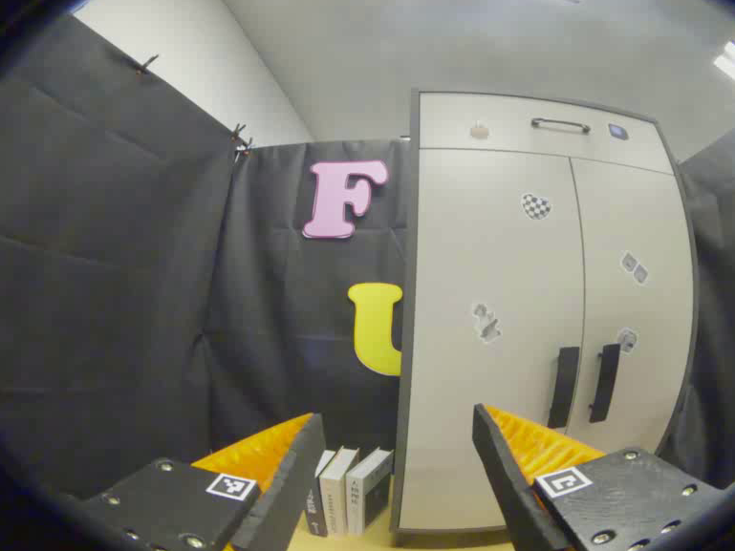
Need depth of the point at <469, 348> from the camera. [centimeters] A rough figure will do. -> It's 43 centimeters away.
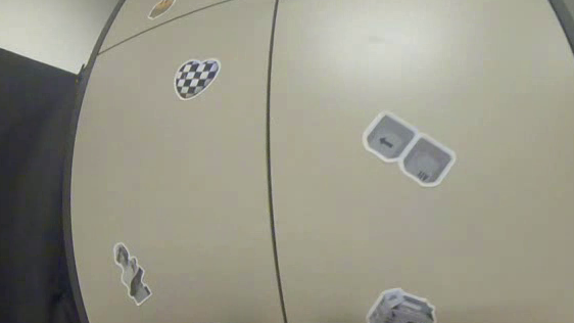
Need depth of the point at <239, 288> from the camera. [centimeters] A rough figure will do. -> It's 24 centimeters away.
